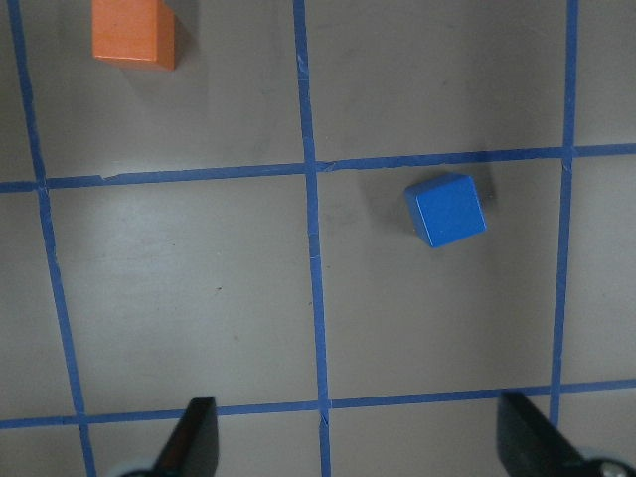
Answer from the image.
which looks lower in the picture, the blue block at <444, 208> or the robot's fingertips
In the picture, the robot's fingertips appear lower than the blue block at <444, 208>.
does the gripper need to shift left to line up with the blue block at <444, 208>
no
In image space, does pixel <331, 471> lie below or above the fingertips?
In the picture, pixel <331, 471> is below the fingertips.
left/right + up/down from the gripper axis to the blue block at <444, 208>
To center the blue block at <444, 208> on the tool axis, the gripper moves 0.089 meters right and 0.058 meters up.
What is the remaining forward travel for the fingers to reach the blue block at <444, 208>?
Along the gripper's pointing direction, the blue block at <444, 208> lies ahead of the fingertips by 0.227 meters.
